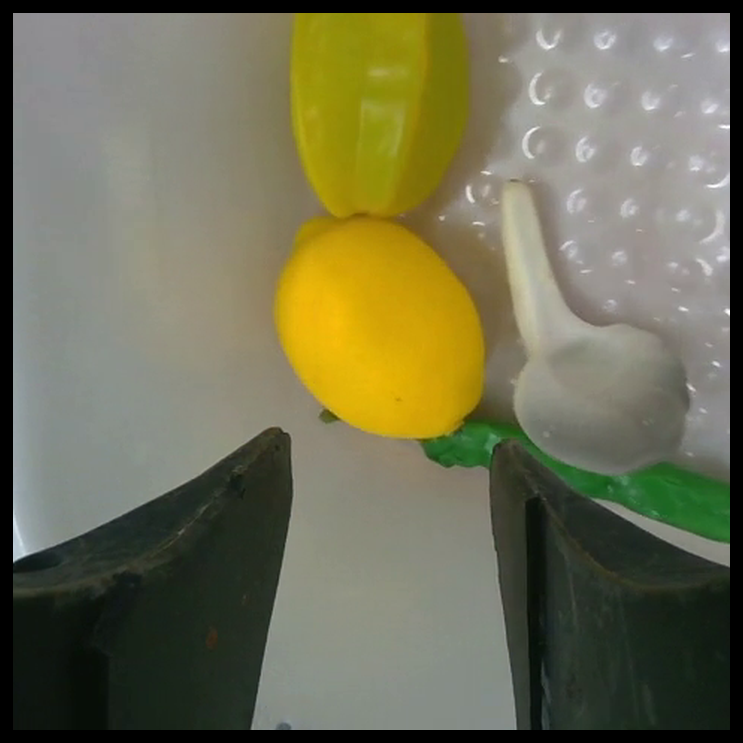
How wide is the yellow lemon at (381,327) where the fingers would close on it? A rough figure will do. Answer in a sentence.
The real width of the yellow lemon at (381,327) is roughly 7 centimeters.
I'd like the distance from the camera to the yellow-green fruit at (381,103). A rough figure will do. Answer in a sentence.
From the lens, the yellow-green fruit at (381,103) is about 19 centimeters away.
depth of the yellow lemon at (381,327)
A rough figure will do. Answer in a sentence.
The estimated depth of the yellow lemon at (381,327) from the camera is 21 centimeters.
